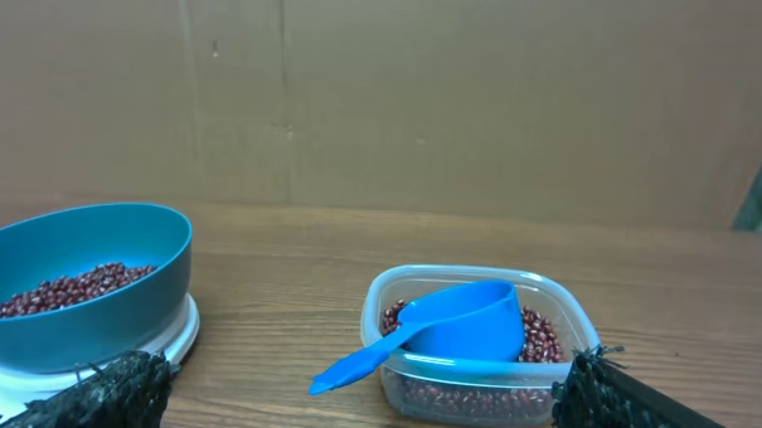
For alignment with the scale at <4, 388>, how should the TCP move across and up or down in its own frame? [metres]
left by 0.253 meters / down by 0.148 meters
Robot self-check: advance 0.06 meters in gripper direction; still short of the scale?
yes
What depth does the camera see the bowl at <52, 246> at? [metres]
0.355 meters
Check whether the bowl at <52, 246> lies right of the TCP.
no
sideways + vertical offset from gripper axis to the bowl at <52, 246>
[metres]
left by 0.280 meters / down by 0.094 meters
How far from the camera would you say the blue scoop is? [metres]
0.255 meters
